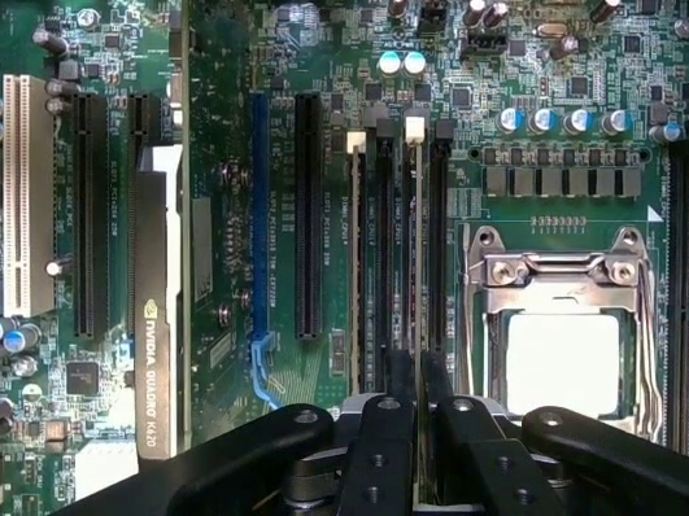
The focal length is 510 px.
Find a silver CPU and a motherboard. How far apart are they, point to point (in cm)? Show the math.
Silver CPU: at (561, 361), depth: about 19.1 cm
Motherboard: at (545, 62), depth: about 19.6 cm
Difference in the image plane: about 11.4 cm
Depth difference = 19.6 - 19.1 = 0.5 cm
Total distance = sqrt(difference in the image plane^2 + depth difference^2) = sqrt(11.4^2 + 0.5^2) = 11.4 cm
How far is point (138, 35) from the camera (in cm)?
19.3
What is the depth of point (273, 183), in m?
0.195
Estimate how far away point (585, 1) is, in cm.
19.6
